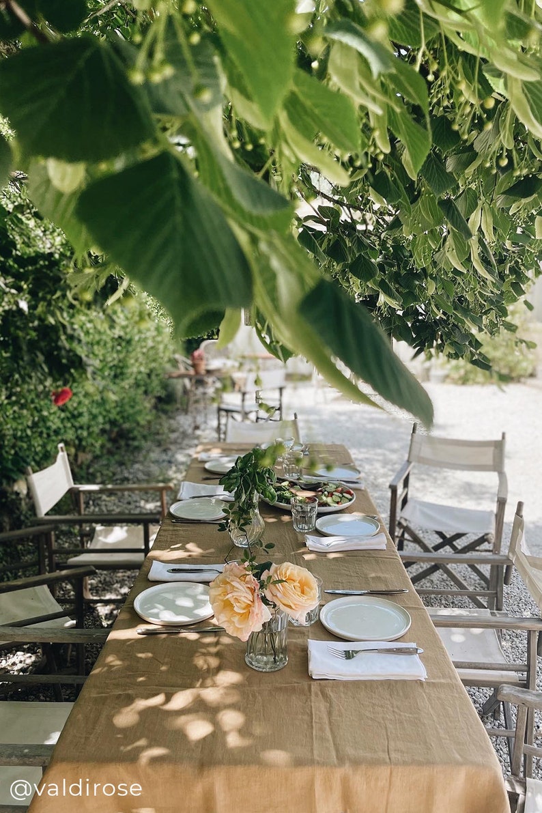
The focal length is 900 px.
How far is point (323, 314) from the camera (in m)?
0.86
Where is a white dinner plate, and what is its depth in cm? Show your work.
Position in the image: (365, 618)
Edges: (320, 614), (411, 622)
Apparent size = √((411 - 320)² + (622 - 614)²) = 91 px
Actual size ≈ 22.2 cm
Depth = focal length · actual size / apparent size = 900 · 22.2 / 91 = 219.6 cm
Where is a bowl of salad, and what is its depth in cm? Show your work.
Position in the image: (323, 493)
Edges: (276, 493), (354, 498)
Apparent size = √((354 - 276)² + (498 - 493)²) = 78 px
Actual size ≈ 26.7 cm
Depth = focal length · actual size / apparent size = 900 · 26.7 / 78 = 308.1 cm
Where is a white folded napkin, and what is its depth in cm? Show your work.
Position in the image: (363, 663)
Edges: (308, 659), (424, 667)
Apparent size = √((424 - 308)² + (667 - 659)²) = 116 px
Actual size ≈ 25.2 cm
Depth = focal length · actual size / apparent size = 900 · 25.2 / 116 = 195.5 cm
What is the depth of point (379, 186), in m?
1.43
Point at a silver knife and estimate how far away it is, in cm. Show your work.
Position in the image: (176, 630)
Edges: (136, 631), (223, 629)
Apparent size = √((223 - 136)² + (631 - 629)²) = 87 px
Actual size ≈ 20.8 cm
Depth = focal length · actual size / apparent size = 900 · 20.8 / 87 = 215.2 cm
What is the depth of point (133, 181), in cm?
86.5
